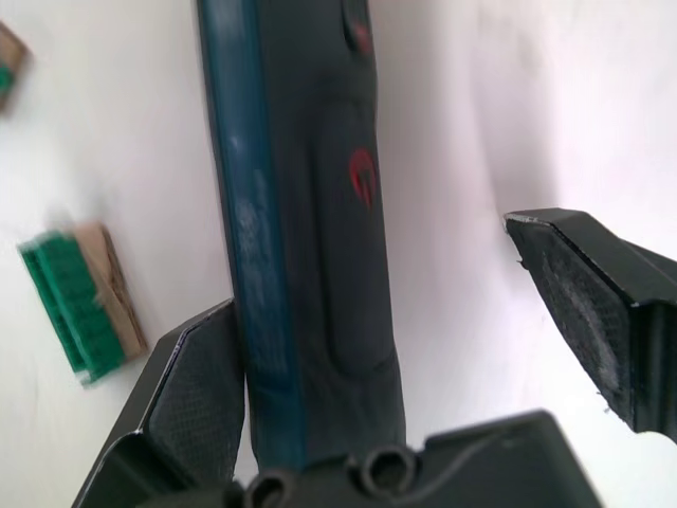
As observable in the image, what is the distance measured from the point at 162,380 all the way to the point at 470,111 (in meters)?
0.095

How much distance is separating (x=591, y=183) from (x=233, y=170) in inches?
3.51

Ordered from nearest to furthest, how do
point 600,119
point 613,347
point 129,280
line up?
1. point 613,347
2. point 600,119
3. point 129,280

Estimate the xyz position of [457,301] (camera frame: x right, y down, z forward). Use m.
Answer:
(0.033, 0.014, 0.116)

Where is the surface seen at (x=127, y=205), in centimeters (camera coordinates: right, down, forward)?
(-7.4, -1.6, 14.7)

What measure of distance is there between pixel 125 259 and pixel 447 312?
0.114 meters

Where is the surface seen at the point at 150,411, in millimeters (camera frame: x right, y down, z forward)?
(-29, 24, 64)

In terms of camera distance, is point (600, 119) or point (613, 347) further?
point (600, 119)

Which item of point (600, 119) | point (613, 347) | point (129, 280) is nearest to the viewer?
point (613, 347)

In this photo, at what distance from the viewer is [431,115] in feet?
0.363

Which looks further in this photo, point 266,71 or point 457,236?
point 457,236

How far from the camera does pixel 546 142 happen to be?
107 millimetres

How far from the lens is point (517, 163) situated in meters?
0.109

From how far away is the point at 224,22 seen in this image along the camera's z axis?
0.229 feet

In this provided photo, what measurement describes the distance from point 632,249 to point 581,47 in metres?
0.060

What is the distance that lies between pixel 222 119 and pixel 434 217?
0.209 feet

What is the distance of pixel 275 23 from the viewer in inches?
2.81

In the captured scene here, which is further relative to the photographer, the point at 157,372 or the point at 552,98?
the point at 552,98

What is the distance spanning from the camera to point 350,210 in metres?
0.083

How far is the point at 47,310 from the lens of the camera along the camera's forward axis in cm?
14.0

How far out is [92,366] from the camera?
0.142 meters

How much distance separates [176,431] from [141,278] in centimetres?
9.7

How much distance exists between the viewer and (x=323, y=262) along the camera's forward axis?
0.262 feet
